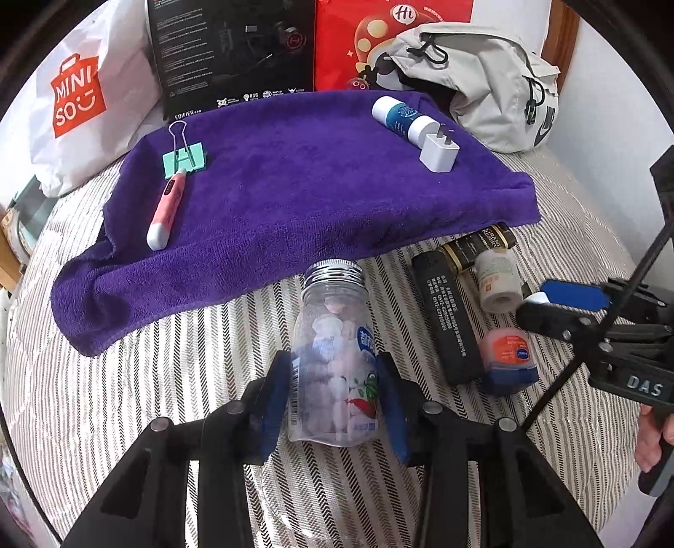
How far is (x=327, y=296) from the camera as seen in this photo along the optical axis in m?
0.111

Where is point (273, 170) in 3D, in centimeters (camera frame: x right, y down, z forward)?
(-5.0, -10.2, 19.5)

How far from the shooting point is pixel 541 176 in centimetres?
25.4

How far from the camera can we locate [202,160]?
0.637 feet

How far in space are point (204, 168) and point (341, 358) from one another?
21.2 centimetres

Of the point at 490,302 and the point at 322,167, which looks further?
the point at 322,167

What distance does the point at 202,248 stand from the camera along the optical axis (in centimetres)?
11.4

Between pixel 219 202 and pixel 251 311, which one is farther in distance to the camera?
pixel 219 202

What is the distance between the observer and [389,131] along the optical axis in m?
0.243

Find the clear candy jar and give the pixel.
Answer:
(332,358)

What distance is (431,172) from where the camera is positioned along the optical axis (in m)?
0.207

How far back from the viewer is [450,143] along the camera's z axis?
19.0 cm

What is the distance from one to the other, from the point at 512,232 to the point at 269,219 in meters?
0.189

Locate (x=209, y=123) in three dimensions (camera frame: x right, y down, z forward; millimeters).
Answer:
(-132, -180, 210)

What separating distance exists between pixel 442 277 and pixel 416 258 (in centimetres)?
2.1

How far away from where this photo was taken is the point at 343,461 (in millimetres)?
103

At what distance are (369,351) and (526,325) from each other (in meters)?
0.105

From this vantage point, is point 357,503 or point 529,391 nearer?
point 357,503
